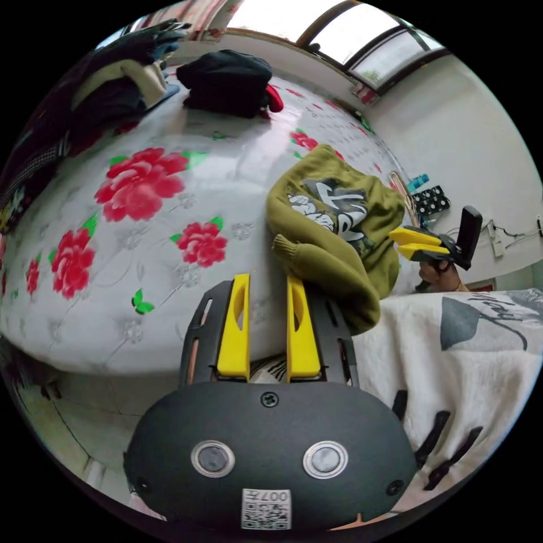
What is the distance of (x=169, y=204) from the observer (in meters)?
0.228

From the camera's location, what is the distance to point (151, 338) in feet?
0.587

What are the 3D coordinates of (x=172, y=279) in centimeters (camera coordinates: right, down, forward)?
(-15.1, 0.5, 21.1)

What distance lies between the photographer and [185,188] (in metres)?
0.245

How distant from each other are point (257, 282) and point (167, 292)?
0.145 m

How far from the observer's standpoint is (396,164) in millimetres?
1027

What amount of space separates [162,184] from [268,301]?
29.8 cm

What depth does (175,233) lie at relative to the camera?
22.6 centimetres

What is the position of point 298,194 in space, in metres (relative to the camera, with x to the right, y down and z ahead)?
(0.057, -0.183, 0.327)

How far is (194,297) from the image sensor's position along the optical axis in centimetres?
21.9

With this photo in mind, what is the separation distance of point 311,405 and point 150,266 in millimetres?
263

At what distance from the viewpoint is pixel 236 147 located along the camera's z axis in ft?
1.034

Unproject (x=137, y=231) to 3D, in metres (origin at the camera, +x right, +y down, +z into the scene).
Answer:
(-0.225, -0.074, 0.200)

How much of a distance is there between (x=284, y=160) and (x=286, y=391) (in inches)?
19.02

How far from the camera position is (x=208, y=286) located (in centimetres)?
23.2

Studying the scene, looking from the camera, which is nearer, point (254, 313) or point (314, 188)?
point (254, 313)

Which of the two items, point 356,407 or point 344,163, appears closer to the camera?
point 356,407

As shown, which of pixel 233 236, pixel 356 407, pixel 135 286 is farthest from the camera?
pixel 233 236

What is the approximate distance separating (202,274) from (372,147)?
1511 millimetres

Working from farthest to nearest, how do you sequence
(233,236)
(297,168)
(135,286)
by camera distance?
1. (297,168)
2. (233,236)
3. (135,286)

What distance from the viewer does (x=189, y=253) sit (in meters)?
0.230

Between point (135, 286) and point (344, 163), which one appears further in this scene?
point (344, 163)

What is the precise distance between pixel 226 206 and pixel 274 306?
0.204 metres
